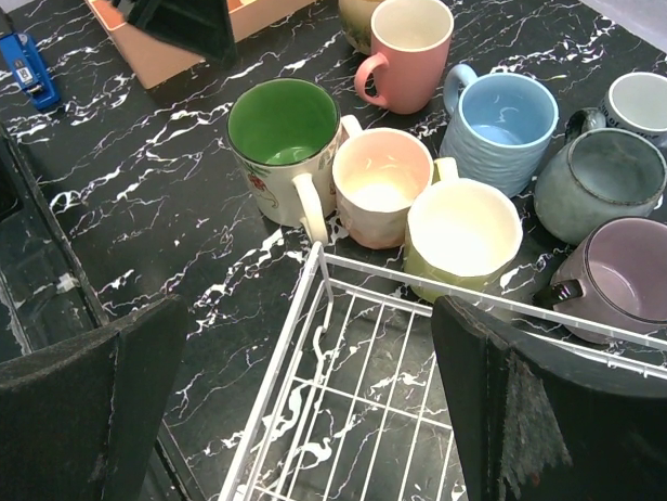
Is the camera more than 20 centimetres away from the blue mug @ <506, 119>? Reply YES or NO.

YES

Depth to the pale yellow mug @ <462, 234>, please.

I'd estimate 31.6 centimetres.

How far does the black marbled table @ <149, 207> lie from the point of view of this shot?

47.6 centimetres from the camera.

